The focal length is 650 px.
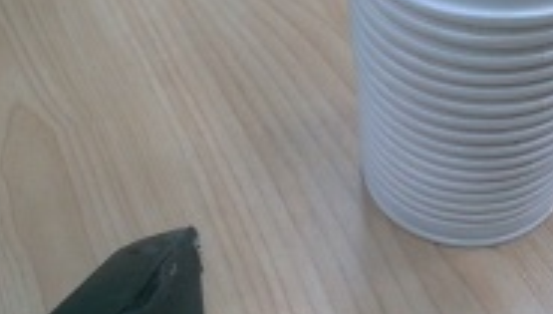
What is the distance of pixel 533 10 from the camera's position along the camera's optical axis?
134 millimetres

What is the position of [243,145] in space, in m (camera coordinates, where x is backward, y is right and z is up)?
(-0.249, -0.011, 0.004)

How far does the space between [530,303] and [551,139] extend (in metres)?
0.06

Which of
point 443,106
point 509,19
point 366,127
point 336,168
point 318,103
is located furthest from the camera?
point 318,103

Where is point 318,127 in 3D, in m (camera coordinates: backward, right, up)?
(-0.249, 0.017, 0.011)

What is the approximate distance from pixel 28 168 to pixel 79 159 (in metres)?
0.02

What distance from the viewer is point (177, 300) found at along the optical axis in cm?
8.7

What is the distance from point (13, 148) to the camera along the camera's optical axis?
26.6 centimetres

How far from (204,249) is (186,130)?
0.06 metres

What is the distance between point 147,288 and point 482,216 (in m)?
0.14

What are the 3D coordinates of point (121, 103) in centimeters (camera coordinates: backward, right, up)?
(-27.2, -5.9, 2.0)

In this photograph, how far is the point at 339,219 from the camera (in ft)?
0.73

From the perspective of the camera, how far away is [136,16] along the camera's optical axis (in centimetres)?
30.3

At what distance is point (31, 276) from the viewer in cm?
22.8

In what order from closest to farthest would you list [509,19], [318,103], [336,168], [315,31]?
[509,19], [336,168], [318,103], [315,31]

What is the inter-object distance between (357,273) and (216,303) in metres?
0.05

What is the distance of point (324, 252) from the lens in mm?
215

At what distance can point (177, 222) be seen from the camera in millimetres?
232

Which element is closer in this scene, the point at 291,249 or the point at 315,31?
the point at 291,249

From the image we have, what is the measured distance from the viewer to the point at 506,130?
162 mm

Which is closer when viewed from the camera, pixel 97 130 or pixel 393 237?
pixel 393 237

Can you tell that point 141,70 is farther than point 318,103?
Yes
